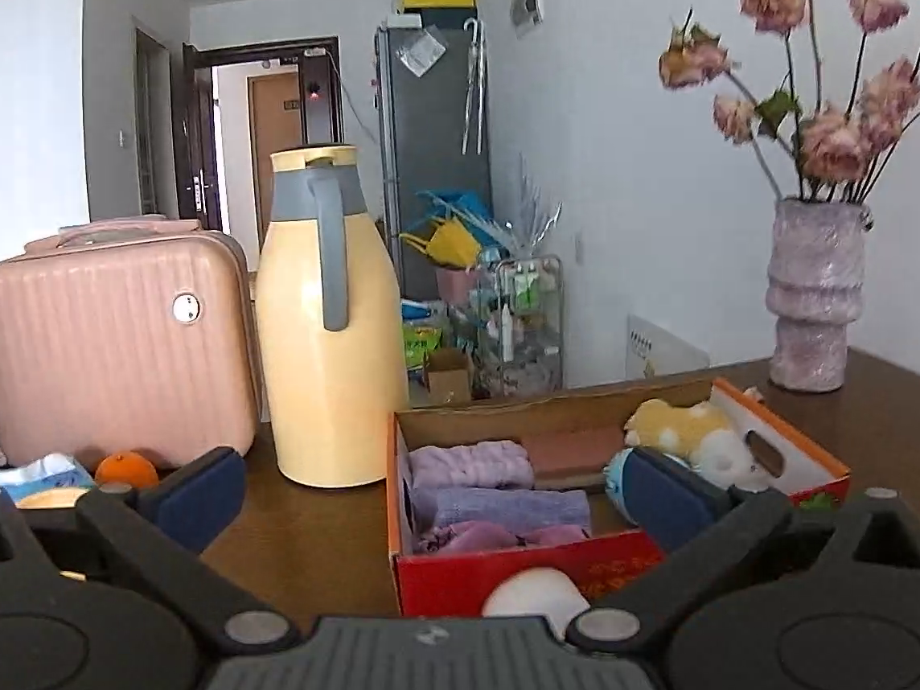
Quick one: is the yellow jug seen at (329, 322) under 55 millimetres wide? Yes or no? no
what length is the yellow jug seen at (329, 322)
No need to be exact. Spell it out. three hundred seven millimetres
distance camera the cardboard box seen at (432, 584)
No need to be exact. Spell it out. three hundred twenty-seven millimetres
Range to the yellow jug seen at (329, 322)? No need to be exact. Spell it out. four hundred ninety-six millimetres
